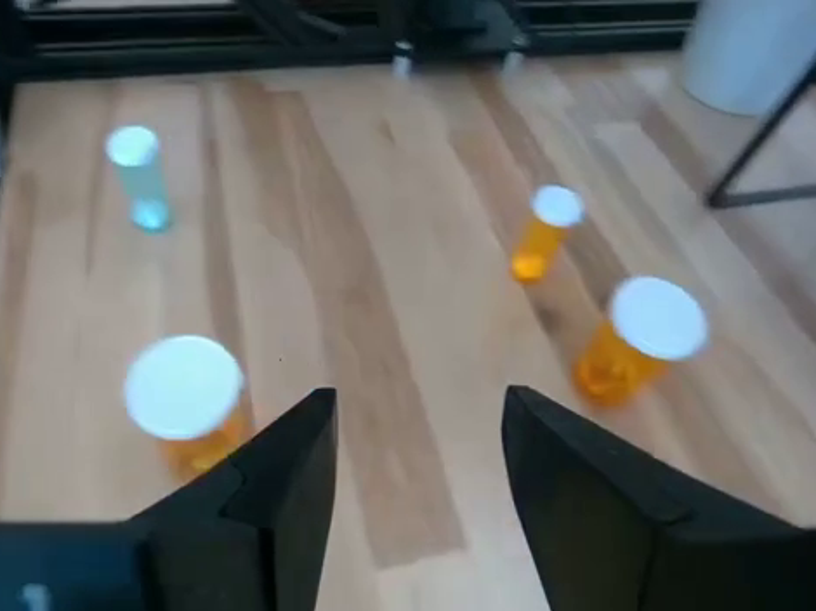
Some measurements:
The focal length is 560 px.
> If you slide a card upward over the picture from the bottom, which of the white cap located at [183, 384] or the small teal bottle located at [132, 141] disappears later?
the small teal bottle
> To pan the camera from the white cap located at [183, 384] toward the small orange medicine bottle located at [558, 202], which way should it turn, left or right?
right
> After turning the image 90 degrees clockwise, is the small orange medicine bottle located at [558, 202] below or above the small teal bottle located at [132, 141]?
below
